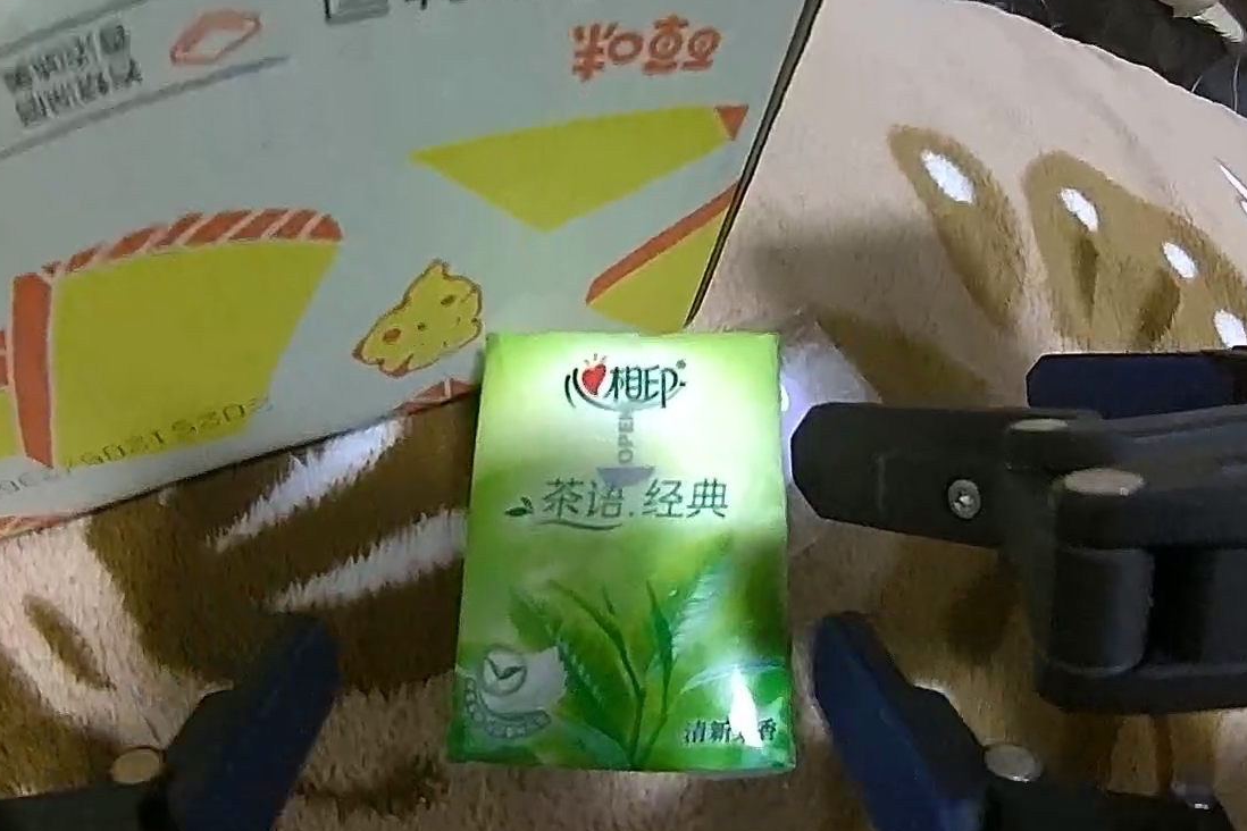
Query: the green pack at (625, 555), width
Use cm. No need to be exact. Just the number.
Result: 5
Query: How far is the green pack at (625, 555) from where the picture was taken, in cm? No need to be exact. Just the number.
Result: 10
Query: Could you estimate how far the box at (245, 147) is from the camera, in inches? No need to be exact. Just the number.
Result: 3
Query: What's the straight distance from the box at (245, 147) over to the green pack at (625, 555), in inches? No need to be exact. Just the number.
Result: 3
